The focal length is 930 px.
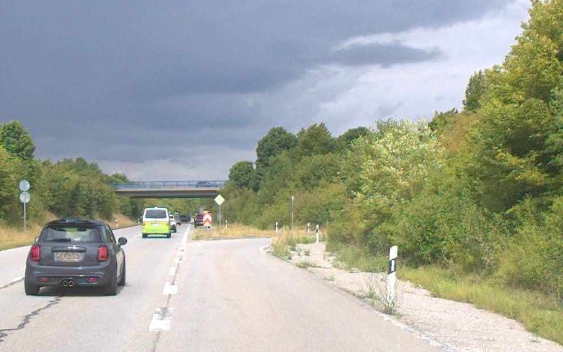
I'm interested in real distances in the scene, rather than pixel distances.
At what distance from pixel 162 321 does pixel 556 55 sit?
13673mm

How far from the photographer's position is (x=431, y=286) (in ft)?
74.3

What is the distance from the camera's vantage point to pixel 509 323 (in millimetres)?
15587

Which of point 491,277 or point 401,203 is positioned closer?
point 491,277

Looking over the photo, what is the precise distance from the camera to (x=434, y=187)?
97.5 feet

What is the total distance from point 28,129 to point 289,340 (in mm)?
69350

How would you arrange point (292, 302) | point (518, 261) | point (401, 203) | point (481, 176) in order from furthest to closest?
point (401, 203), point (481, 176), point (518, 261), point (292, 302)

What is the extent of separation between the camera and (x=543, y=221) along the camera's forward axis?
2222 centimetres

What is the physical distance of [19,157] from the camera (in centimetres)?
7597

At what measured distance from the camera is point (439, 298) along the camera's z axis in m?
19.1

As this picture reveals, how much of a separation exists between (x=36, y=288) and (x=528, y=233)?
10366 millimetres

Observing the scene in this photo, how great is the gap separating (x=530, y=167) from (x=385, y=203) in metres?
10.8

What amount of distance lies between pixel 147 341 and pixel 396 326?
3.57 metres

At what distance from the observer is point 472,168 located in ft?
97.7

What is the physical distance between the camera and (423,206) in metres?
28.1

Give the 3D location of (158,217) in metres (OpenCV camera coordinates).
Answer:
(-8.15, 2.65, 61.18)

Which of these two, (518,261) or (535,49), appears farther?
(535,49)

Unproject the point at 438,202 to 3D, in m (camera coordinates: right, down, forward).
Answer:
(4.52, 0.75, 27.22)

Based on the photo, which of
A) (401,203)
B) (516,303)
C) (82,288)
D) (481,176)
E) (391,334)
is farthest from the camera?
(401,203)

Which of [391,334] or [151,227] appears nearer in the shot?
[391,334]

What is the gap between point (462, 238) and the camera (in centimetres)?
2538

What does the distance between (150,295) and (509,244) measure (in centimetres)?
974

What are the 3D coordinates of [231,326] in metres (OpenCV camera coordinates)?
(-0.68, 1.92, 12.40)
